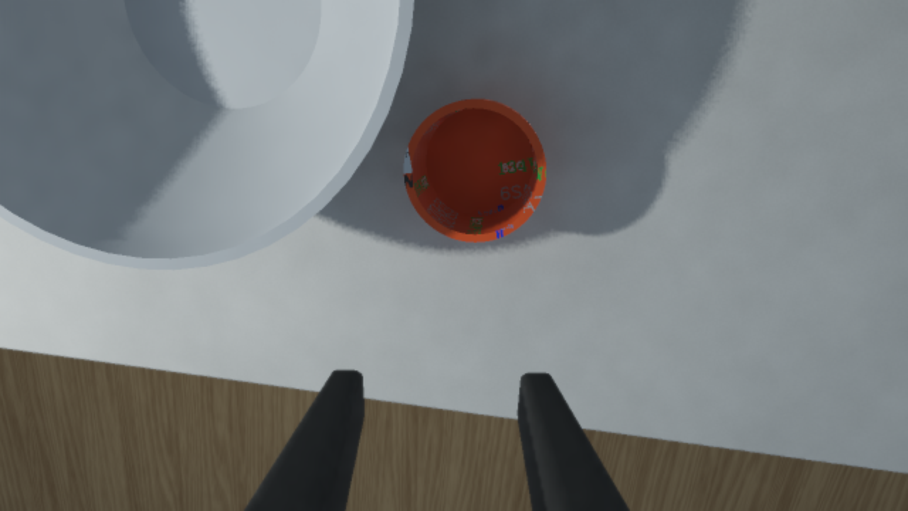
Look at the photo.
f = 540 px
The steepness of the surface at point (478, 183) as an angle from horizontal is 0 deg.
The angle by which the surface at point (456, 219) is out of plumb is 2 deg.
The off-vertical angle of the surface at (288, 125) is 45 deg.
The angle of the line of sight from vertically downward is 19 deg.
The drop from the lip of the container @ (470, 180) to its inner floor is 1 in.
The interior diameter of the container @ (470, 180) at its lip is 2 in.
